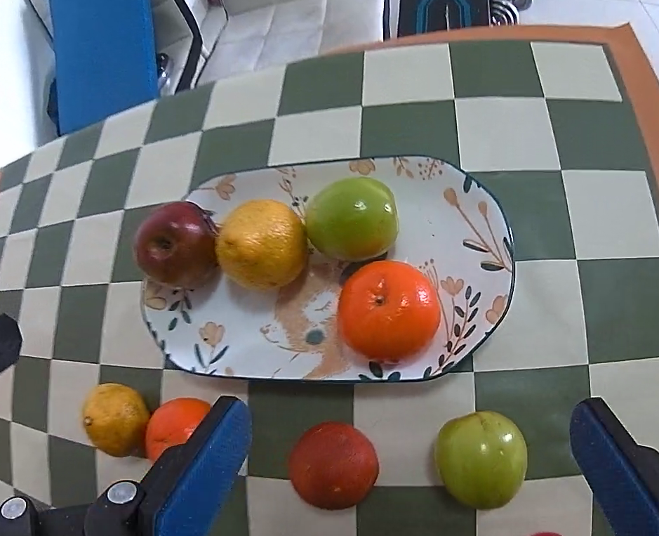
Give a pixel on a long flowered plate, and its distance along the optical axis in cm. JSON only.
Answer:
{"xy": [482, 220], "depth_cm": 27.7}

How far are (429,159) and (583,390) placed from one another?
0.629ft

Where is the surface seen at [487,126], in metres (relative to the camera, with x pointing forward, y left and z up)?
(0.322, -0.125, 0.117)

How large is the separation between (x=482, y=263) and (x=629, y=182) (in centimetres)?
14.6

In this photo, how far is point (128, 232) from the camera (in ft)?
1.273

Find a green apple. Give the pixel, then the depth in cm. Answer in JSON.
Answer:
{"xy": [353, 219], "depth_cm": 26.2}

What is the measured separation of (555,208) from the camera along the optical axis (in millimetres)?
285

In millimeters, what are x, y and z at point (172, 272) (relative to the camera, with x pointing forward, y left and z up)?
(292, 111, -3)

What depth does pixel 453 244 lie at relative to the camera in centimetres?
28.8

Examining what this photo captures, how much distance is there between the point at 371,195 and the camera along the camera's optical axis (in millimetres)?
265

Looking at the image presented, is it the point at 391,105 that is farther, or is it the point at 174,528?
the point at 391,105

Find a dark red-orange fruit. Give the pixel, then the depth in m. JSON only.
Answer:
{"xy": [334, 464], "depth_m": 0.226}

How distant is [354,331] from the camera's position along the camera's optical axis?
247 mm

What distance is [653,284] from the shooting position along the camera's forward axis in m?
0.246

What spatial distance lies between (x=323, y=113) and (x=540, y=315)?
0.248 meters

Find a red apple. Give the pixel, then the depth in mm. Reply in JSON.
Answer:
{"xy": [174, 244], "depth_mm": 285}

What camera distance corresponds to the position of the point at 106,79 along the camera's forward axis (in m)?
0.840

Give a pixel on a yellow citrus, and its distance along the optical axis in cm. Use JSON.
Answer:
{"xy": [115, 419], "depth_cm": 27.8}

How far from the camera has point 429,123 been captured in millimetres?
337

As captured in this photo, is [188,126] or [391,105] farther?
[188,126]

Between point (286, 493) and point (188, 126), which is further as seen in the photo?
point (188, 126)

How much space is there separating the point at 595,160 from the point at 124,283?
16.46 inches

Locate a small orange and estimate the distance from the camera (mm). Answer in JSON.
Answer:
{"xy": [174, 426], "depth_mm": 262}
